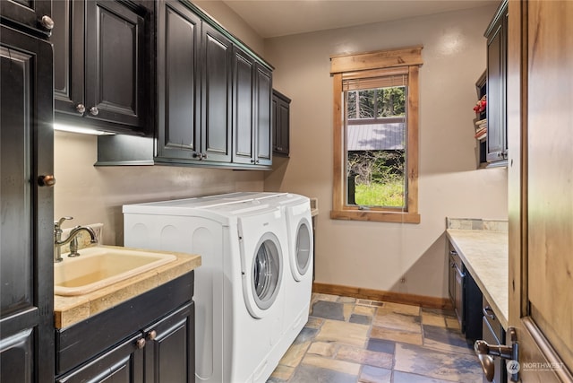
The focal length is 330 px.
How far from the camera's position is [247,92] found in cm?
272

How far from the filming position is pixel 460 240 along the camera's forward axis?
270cm

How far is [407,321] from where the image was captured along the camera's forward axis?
9.98 ft

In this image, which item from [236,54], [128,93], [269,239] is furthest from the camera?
[236,54]

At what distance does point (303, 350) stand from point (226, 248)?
4.34ft

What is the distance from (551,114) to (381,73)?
321 cm

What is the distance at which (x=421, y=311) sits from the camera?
10.7 ft

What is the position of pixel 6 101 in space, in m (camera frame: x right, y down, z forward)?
(-0.64, -0.21, 0.76)

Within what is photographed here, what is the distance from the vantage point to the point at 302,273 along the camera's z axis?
2594mm

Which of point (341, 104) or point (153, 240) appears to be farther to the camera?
point (341, 104)

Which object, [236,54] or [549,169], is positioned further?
[236,54]

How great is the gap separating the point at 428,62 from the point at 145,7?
8.98ft

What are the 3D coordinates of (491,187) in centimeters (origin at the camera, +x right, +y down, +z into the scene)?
(198, -4, 319)

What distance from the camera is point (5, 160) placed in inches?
29.5

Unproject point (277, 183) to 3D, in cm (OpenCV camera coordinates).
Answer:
(-11, -10, 396)

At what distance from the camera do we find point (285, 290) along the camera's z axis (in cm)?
229

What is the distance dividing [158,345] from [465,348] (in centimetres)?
231

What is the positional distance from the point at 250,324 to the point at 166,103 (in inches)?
50.8

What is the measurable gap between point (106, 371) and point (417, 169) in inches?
123

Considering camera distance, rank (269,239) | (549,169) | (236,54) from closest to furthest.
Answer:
(549,169)
(269,239)
(236,54)

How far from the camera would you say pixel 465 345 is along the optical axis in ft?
8.46

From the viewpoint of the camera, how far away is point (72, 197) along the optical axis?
170cm
